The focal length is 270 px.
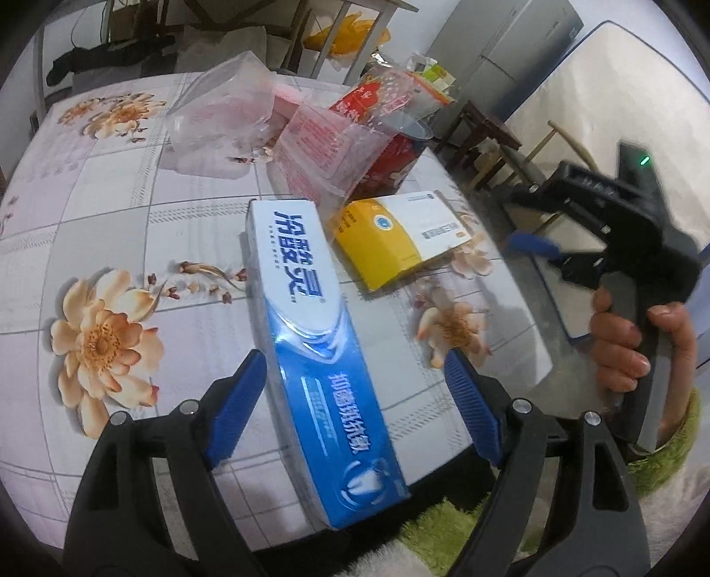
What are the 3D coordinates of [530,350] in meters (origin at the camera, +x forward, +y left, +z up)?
(0.259, -0.199, -0.077)

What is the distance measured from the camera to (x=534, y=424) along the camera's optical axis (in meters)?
0.061

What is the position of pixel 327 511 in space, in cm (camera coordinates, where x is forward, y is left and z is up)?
(9.2, 1.3, -10.5)

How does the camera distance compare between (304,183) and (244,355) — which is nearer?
(244,355)

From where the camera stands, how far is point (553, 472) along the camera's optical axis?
697 mm

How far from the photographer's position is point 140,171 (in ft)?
0.592

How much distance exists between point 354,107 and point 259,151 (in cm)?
11.5

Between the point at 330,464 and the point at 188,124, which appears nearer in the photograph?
the point at 330,464

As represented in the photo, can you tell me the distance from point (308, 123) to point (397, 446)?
0.244m

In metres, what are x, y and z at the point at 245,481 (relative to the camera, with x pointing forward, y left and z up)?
(0.112, 0.061, -0.110)

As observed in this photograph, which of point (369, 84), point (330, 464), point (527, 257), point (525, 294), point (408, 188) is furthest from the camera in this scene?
point (527, 257)

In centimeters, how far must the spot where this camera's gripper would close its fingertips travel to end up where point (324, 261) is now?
6.2

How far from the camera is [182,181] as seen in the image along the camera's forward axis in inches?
7.66

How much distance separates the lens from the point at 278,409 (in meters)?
0.139

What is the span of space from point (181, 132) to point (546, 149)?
5.992ft

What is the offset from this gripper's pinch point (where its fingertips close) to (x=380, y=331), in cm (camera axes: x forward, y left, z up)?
(6.7, -1.8, -0.1)

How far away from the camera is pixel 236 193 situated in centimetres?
21.1

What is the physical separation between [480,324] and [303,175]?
0.210 m

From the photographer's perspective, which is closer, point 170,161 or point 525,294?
point 170,161

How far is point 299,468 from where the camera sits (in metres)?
0.115

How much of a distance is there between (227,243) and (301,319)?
93 millimetres

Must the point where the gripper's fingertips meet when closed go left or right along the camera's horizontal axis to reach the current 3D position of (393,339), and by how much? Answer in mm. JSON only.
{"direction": "right", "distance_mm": 28}

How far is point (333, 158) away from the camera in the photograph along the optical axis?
0.181 m

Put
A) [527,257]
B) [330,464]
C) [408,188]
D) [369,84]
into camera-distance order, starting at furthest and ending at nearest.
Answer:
[527,257] → [408,188] → [369,84] → [330,464]

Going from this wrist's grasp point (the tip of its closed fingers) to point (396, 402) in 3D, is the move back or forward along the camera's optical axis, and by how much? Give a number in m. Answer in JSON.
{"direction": "forward", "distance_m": 0.042}

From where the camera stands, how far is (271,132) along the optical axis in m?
0.252

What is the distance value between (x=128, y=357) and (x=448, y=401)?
8.86 inches
